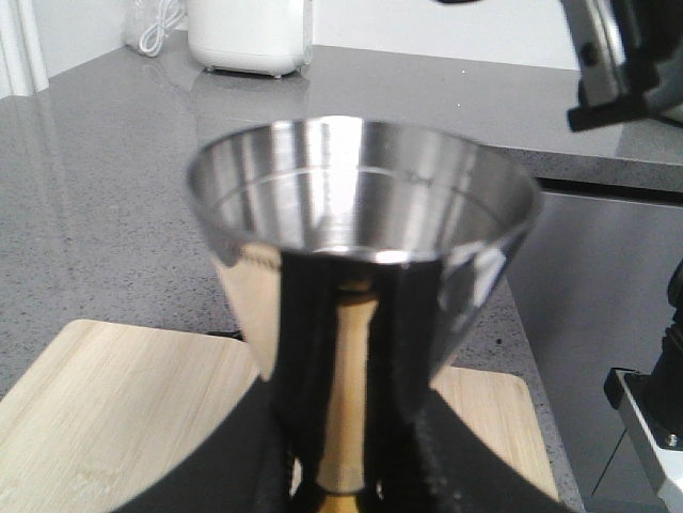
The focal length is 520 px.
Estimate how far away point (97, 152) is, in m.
0.596
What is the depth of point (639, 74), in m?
0.098
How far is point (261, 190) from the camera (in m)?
0.093
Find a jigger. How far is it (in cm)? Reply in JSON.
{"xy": [361, 235], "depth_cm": 10.5}
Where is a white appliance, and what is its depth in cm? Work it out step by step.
Position in the image: (254, 36)
Edge pixels: (188, 38), (311, 38)
Size in the image = 311 - 188 = 123 px
True size: about 21.3 cm
Depth = focal length * true size / size in the image = 520 * 21.3 / 123 = 90.0 cm
